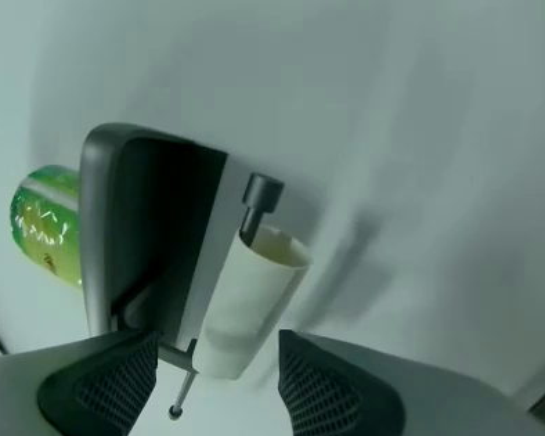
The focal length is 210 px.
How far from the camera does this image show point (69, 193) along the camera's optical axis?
99 mm

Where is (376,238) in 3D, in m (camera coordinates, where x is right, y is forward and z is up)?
(0.089, 0.177, -0.017)

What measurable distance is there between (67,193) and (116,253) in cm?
6.4

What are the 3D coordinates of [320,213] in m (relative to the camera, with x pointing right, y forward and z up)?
(0.038, 0.172, 0.003)

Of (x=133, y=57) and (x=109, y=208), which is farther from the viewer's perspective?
(x=133, y=57)

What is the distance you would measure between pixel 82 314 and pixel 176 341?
7.61 inches

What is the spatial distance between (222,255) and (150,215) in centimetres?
7.8

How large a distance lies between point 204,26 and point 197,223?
0.540 feet

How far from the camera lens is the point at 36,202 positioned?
0.088m

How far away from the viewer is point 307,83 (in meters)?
0.141

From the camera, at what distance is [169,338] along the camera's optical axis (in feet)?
0.714

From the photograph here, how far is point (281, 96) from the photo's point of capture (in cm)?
14.4

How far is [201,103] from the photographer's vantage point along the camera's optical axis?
14.5 cm

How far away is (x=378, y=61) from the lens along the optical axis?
13.3 cm

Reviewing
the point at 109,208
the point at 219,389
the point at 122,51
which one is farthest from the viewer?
the point at 219,389

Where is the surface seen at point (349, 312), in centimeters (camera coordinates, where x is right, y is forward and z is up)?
(7.9, 20.2, -9.1)

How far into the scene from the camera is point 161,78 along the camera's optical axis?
0.137 m

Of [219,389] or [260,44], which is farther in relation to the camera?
[219,389]

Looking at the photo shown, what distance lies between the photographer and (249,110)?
14.8 centimetres

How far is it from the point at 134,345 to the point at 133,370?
0.010m

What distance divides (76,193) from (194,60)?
136 mm

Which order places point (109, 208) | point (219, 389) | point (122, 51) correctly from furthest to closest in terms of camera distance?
point (219, 389), point (122, 51), point (109, 208)

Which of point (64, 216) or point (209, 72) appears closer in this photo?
point (64, 216)
